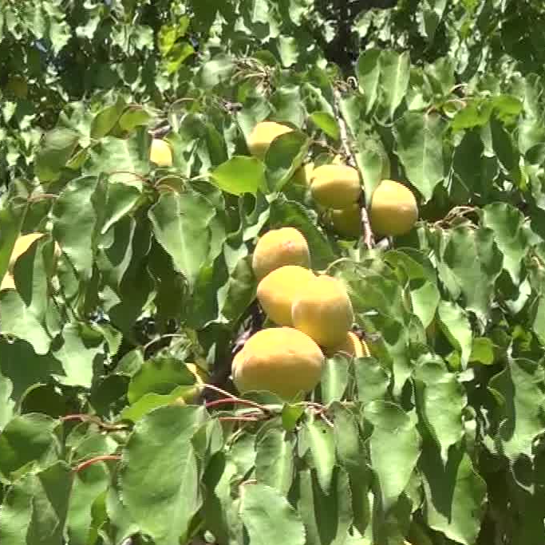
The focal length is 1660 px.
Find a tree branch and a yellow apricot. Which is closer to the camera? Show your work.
Tree branch: at (351, 163), depth: about 108.9 cm
Yellow apricot: at (278, 364), depth: about 84.4 cm
Comparison: 84.4 < 108.9
Closer: yellow apricot
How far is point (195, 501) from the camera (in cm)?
76.6
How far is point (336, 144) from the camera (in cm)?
111.5
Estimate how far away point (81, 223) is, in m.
0.94
